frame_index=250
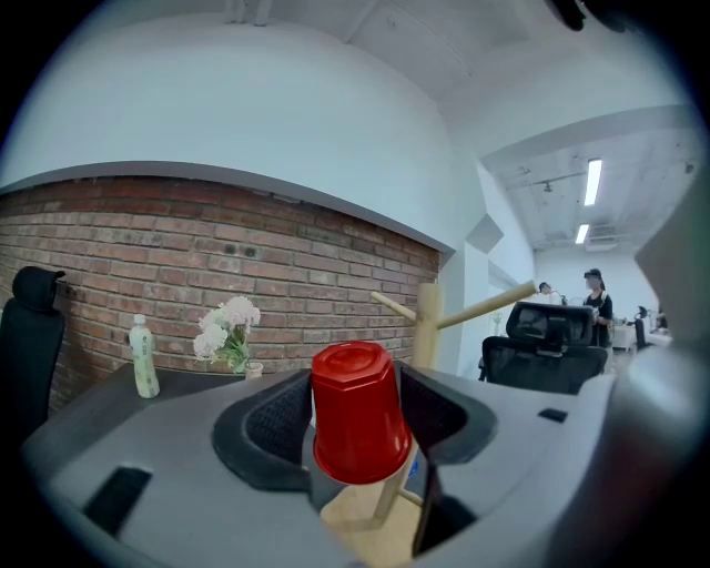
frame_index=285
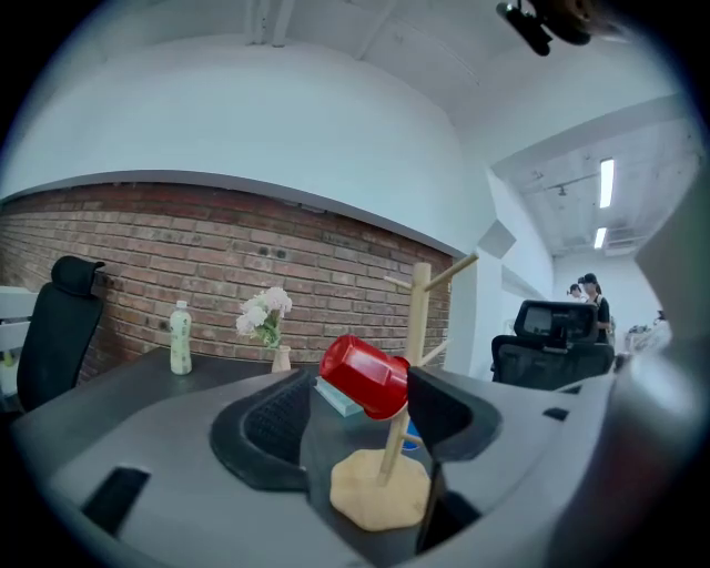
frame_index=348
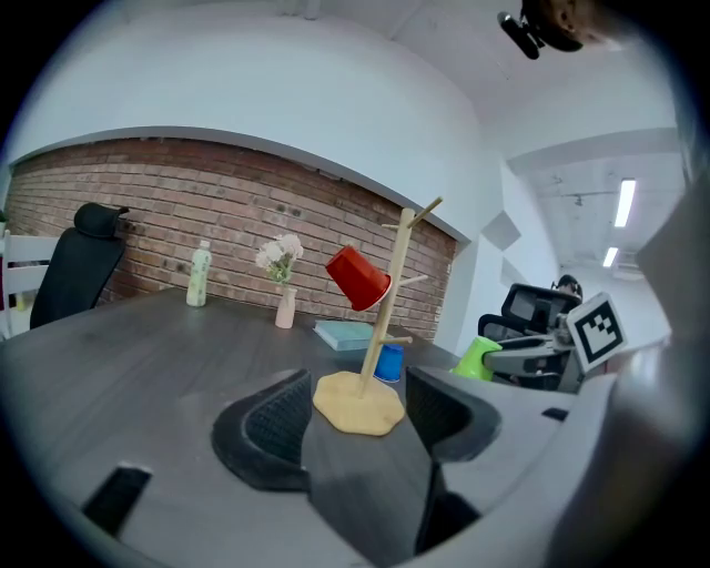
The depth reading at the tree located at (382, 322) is 253 mm.
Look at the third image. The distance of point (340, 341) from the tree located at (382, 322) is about 244 mm.
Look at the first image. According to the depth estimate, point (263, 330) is 547 mm from the camera.
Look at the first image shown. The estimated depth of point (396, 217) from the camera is 698 mm.
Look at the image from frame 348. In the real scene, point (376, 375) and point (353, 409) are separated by 148 mm, point to point.
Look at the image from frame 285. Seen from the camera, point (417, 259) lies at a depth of 952 mm.
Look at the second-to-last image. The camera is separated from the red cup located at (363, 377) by 133 mm.
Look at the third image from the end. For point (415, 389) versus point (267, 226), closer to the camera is point (415, 389).
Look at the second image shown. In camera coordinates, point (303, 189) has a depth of 566 mm.
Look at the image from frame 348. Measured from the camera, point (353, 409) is 225 mm away.
